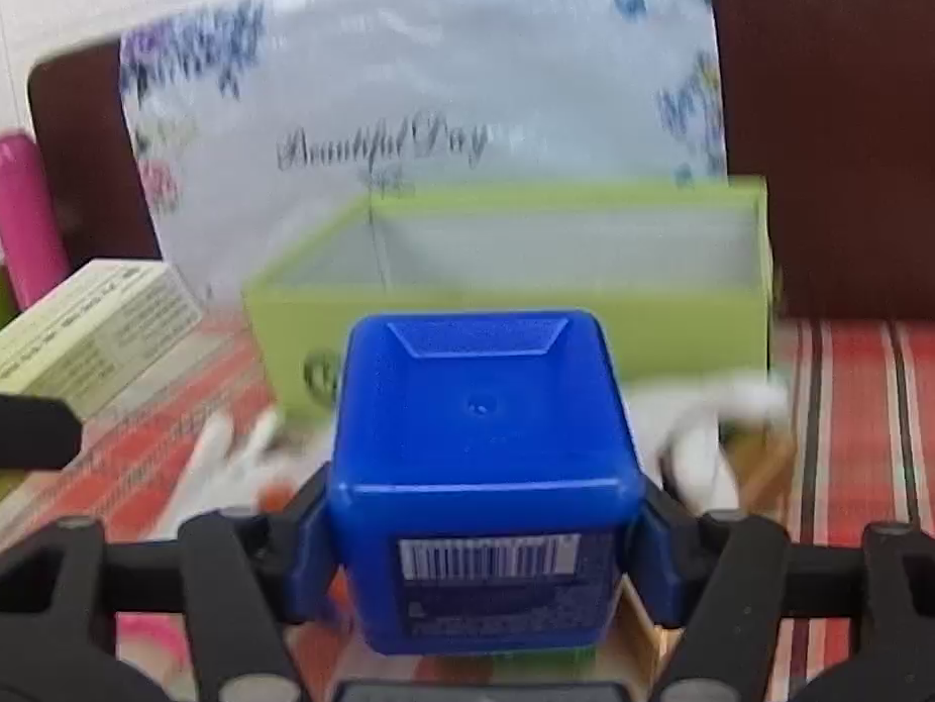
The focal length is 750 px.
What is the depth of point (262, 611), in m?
0.070
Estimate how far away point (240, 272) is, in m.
0.612
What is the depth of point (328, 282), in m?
0.476
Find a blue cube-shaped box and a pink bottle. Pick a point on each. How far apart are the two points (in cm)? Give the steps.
Blue cube-shaped box: pixel (485, 492), depth ≈ 10.8 cm
Pink bottle: pixel (13, 173), depth ≈ 59.5 cm
Offset in the image plane ≈ 45.9 cm
Depth offset = 59.5 - 10.8 = 48.7 cm
Total distance = √(offset in the image plane² + depth offset²) = √(45.9² + 48.7²) = 66.9 cm
